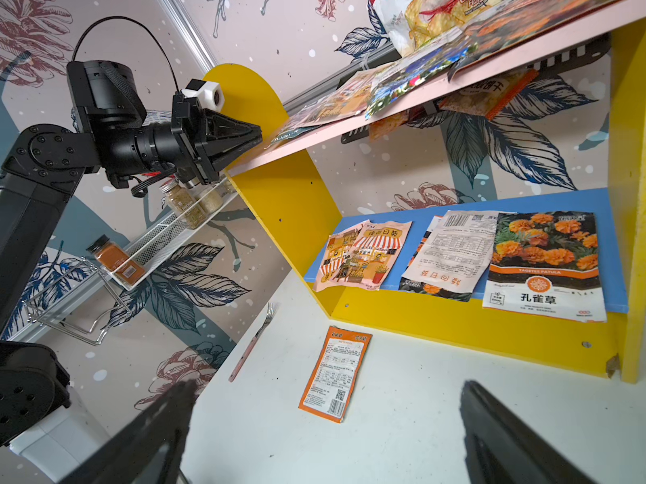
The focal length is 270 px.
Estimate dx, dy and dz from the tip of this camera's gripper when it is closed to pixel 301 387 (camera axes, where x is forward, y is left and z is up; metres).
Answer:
(0.483, 0.046, -0.239)

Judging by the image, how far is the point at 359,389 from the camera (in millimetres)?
512

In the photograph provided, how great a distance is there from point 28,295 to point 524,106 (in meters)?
1.034

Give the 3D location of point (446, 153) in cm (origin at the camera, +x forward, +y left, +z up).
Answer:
(64.0, -29.1, 19.4)

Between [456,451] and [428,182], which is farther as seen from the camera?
[428,182]

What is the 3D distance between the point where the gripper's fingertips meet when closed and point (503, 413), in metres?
0.055

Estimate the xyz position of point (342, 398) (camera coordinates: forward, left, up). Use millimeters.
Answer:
(512, -37, -274)

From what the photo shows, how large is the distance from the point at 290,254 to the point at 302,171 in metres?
0.179

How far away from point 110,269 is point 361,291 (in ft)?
1.797

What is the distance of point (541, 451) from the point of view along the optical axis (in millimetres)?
67

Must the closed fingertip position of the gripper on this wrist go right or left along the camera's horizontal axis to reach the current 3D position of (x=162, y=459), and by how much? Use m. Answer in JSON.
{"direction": "left", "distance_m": 0.049}

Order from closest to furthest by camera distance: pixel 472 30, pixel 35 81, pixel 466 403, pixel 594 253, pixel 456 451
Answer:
1. pixel 466 403
2. pixel 472 30
3. pixel 594 253
4. pixel 456 451
5. pixel 35 81

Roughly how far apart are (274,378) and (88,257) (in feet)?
1.620

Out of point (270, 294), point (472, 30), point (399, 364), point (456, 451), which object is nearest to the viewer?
point (472, 30)

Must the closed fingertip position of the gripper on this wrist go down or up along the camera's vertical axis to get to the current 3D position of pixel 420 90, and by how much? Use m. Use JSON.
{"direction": "up", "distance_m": 0.178}

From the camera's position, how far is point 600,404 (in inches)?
13.48

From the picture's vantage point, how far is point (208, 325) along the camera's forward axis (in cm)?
80.4

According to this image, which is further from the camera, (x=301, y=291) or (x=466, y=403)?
(x=301, y=291)

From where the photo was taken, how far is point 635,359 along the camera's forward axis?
1.034ft

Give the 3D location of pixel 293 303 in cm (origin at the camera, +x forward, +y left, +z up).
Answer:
(79.8, 8.5, -16.7)

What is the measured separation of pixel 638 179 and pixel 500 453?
261 millimetres

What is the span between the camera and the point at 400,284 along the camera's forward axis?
17.44 inches

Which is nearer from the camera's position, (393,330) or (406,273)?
(406,273)

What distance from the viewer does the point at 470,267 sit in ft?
1.302

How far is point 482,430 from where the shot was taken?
0.077 meters

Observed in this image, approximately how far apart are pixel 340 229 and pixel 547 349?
1.443 ft

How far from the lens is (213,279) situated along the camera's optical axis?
815 mm
